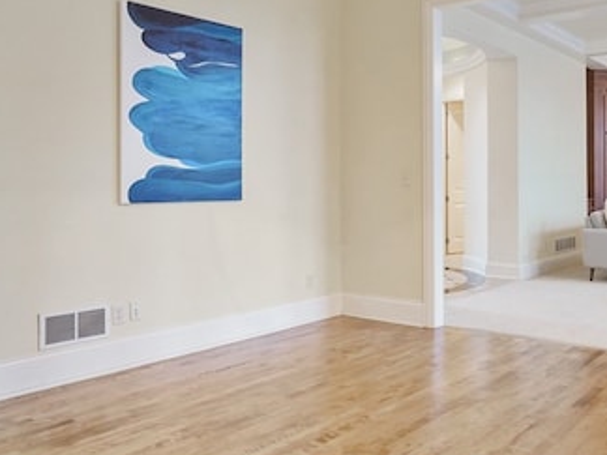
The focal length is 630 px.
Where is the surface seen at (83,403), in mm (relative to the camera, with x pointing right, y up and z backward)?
(-1077, -876, -3475)

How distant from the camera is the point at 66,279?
379 cm

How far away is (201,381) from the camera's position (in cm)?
376

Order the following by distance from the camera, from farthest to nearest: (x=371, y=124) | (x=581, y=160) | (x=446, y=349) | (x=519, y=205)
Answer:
(x=581, y=160) → (x=519, y=205) → (x=371, y=124) → (x=446, y=349)

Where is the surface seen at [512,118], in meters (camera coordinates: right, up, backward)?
(2.47, 1.28, -7.09)

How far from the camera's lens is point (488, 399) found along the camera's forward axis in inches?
125

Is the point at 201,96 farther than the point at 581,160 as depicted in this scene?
No

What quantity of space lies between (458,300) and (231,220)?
8.18ft

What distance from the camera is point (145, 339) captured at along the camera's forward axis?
13.6 feet

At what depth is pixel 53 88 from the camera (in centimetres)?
368

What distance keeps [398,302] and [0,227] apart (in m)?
2.82

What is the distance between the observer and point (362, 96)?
521cm

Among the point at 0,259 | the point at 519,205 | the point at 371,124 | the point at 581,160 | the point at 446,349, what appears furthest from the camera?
the point at 581,160

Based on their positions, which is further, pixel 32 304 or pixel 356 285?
pixel 356 285

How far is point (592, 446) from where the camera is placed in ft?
8.31

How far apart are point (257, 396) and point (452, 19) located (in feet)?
13.6

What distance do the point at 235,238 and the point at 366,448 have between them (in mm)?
2238

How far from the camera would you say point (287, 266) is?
501cm

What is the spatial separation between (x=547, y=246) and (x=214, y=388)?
5438 millimetres

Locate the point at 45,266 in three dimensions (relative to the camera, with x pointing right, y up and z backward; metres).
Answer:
(-1.36, -0.20, -3.71)

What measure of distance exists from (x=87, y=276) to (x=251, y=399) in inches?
48.7

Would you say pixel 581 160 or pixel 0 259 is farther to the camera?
pixel 581 160

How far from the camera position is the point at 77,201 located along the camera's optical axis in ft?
12.5
